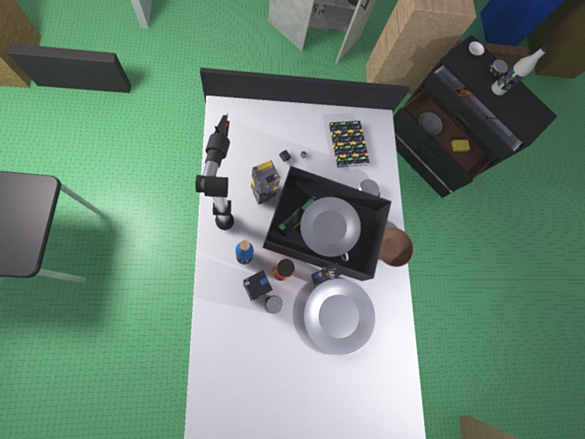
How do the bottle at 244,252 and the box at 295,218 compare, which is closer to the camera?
bottle
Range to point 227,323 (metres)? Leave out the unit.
1.15
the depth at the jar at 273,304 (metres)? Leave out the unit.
1.08
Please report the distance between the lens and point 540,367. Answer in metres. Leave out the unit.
2.01
